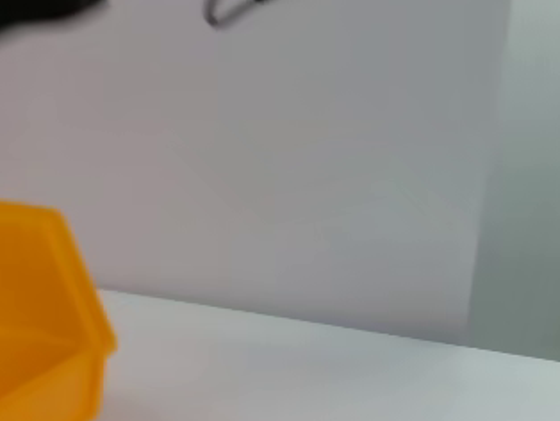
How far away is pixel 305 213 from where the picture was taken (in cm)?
83.0

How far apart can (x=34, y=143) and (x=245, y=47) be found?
184 mm

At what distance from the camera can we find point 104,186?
33.87 inches

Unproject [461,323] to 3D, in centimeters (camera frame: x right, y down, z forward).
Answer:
(13.7, 8.6, 81.5)

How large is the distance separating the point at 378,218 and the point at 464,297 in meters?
0.088

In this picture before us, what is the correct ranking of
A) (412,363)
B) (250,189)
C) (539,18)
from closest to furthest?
(412,363)
(250,189)
(539,18)

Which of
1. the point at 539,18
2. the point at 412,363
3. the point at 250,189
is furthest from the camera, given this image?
the point at 539,18

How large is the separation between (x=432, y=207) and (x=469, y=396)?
180 millimetres

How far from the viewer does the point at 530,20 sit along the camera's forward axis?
225.0cm

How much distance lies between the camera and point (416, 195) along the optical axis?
81.3 cm

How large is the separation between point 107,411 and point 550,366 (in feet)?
1.058

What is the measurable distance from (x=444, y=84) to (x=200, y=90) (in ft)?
0.608

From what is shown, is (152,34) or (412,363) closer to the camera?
(412,363)

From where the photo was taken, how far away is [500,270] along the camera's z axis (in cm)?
233.7

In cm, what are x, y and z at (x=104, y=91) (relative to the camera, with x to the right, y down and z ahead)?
(-13.4, -9.1, 85.1)

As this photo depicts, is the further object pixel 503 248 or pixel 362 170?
pixel 503 248

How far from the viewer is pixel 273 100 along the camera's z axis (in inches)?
32.47

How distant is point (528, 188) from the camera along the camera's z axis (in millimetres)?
2298

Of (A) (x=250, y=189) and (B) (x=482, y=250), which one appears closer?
(A) (x=250, y=189)

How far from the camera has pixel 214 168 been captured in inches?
33.07

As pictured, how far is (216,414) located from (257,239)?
0.246 meters

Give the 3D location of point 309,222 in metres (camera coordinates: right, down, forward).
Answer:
(0.022, 0.009, 0.830)

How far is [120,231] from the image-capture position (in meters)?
0.862
